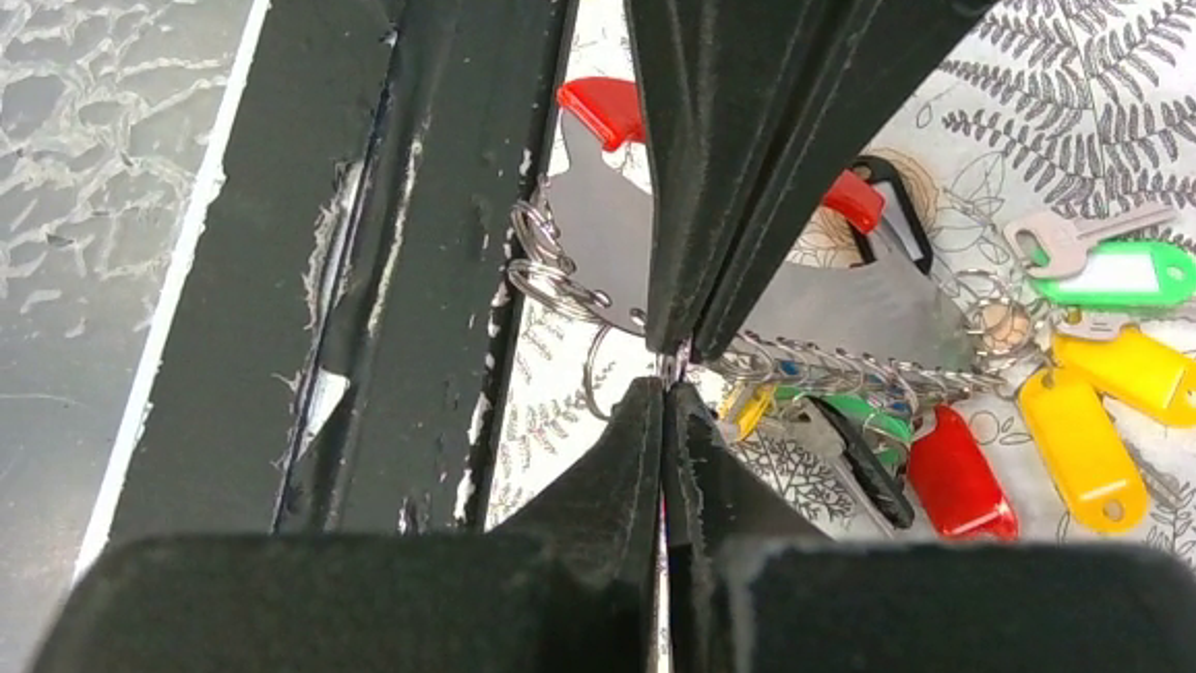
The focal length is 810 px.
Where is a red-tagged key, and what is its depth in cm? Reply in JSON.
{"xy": [948, 473], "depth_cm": 22.9}
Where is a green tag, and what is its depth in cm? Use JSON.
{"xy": [1128, 272], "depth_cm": 24.2}
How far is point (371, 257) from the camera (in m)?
0.283
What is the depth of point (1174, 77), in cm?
26.4
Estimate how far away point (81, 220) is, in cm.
30.1
